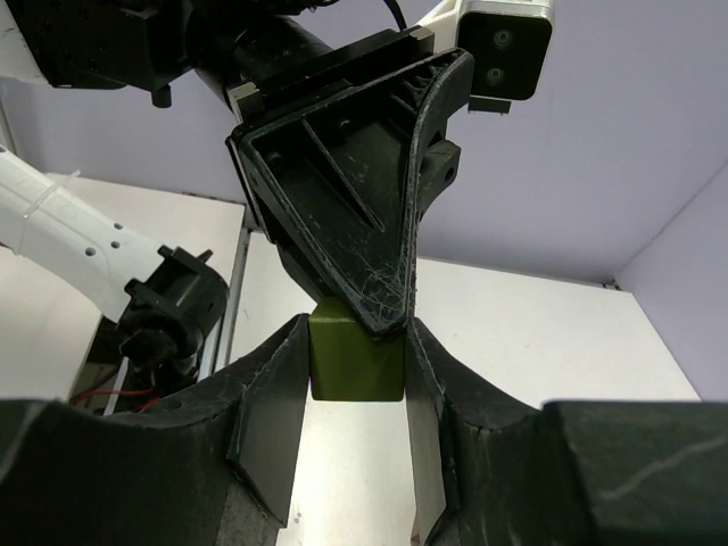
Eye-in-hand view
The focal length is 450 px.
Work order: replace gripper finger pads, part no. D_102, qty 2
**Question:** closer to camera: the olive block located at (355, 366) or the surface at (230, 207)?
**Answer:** The olive block located at (355, 366)

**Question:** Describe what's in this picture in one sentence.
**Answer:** Two black robot grippers meet at a small green block, with white robot arm parts, a white surface and pale walls behind them.

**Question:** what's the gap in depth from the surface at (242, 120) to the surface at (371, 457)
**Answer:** 0.31 m

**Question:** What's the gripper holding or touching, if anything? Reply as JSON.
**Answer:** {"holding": "green block"}

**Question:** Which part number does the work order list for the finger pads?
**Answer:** The work order lists part number D_102.

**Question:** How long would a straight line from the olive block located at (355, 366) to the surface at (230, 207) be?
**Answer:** 0.60 m

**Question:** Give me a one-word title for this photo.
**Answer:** Robotics

